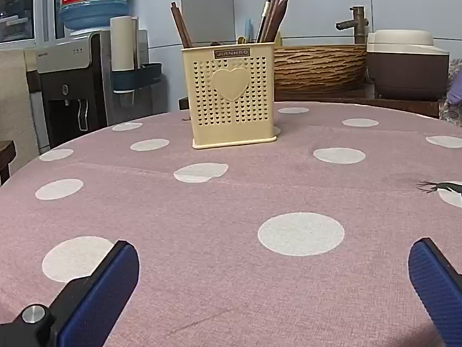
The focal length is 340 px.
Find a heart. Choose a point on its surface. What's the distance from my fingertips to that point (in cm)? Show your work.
Where the fingertips would meet: pixel (275, 239), depth ~ 12.9 cm
Heart: pixel (232, 95), depth ~ 50.0 cm
Forward = object depth - fingertip depth = 50.0 - 12.9 = 37.1 cm
Right of the fingertips ~ -6.2 cm
Down from the fingertips ~ -11.2 cm
Total distance = sqrt(forward**2 + right**2 + down**2) = sqrt(37.1**2 + (-6.2)**2 + (-11.2)**2) = 39.2 cm
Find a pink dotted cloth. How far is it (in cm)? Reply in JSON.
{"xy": [299, 275], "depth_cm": 21.7}
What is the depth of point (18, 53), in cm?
90.3
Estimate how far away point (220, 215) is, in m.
0.30
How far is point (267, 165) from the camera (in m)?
0.43
